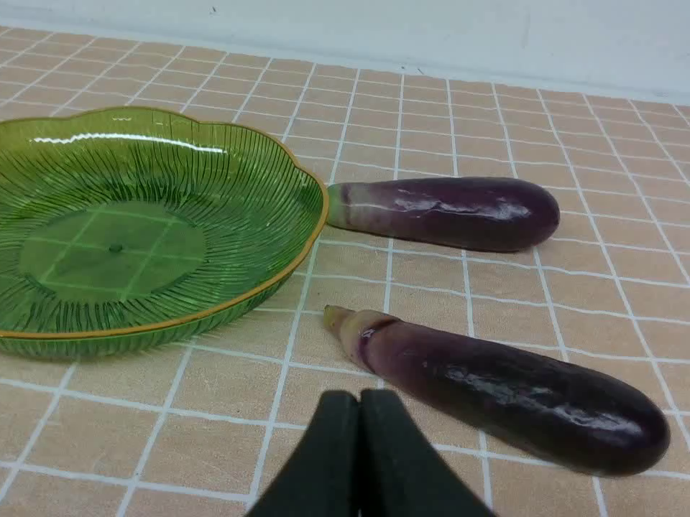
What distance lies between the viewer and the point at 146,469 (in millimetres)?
270

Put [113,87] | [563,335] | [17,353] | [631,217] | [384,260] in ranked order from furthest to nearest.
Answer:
1. [113,87]
2. [631,217]
3. [384,260]
4. [563,335]
5. [17,353]

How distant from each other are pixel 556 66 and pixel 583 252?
363 mm

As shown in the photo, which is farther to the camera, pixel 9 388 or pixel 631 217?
pixel 631 217

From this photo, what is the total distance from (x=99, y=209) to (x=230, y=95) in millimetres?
245

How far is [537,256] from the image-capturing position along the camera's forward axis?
43.9 centimetres

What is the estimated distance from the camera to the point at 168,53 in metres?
0.72

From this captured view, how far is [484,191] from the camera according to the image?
414mm

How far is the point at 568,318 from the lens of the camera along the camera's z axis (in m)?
0.38

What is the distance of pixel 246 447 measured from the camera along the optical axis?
0.28 meters

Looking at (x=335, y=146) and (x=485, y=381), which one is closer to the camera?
(x=485, y=381)

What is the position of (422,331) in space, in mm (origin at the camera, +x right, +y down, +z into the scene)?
(38, 36, 318)

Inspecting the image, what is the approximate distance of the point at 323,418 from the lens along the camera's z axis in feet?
0.33

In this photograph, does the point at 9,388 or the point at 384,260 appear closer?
the point at 9,388

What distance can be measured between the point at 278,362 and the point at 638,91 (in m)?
0.59

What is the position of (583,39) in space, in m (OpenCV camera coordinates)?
(0.257, -0.236, 0.714)

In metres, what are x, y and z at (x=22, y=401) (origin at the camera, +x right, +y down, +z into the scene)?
(-0.146, 0.065, 0.293)

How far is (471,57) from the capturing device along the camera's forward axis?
73.8 cm

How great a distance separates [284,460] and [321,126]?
14.70 inches

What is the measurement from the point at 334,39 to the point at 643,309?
482 millimetres

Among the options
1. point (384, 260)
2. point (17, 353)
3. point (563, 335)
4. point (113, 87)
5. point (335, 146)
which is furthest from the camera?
point (113, 87)

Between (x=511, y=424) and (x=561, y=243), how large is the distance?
0.20 meters

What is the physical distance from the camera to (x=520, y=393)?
282 millimetres
